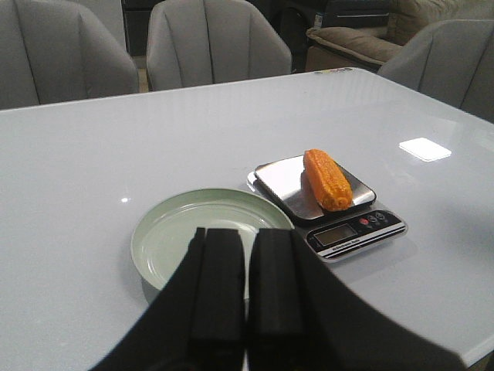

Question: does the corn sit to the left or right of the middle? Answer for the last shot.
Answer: right

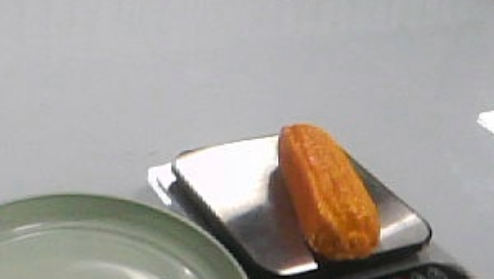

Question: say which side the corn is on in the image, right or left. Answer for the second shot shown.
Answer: right

